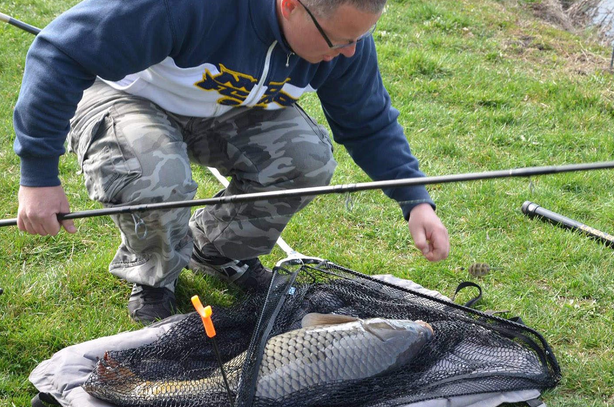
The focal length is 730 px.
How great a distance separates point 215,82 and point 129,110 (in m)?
0.31

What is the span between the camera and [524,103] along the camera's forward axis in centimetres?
492

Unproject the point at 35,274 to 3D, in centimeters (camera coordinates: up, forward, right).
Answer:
(-29, 299, -109)

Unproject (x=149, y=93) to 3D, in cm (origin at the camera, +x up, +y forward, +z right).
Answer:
(38, 250, -54)

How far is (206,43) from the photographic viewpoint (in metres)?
2.31

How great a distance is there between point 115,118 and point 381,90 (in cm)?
96

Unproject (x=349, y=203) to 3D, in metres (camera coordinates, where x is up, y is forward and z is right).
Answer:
(0.00, 3.43, 0.20)

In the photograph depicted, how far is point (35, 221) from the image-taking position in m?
2.12

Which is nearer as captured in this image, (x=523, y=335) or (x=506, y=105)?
(x=523, y=335)

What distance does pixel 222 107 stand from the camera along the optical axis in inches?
102

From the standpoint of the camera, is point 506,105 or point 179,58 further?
point 506,105

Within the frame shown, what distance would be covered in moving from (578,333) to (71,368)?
1.79 meters

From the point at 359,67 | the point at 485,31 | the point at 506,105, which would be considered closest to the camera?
the point at 359,67

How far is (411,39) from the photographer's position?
19.7 ft

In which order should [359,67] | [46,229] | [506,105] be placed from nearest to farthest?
[46,229], [359,67], [506,105]

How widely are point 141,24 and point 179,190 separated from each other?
1.92 ft

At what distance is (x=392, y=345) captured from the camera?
2287mm

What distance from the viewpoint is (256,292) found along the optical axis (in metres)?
2.84

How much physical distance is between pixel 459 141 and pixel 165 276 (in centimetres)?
234

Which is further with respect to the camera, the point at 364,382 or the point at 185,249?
the point at 185,249

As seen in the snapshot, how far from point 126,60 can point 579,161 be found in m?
2.97

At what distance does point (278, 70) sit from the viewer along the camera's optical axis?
96.6 inches

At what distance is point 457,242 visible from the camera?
132 inches
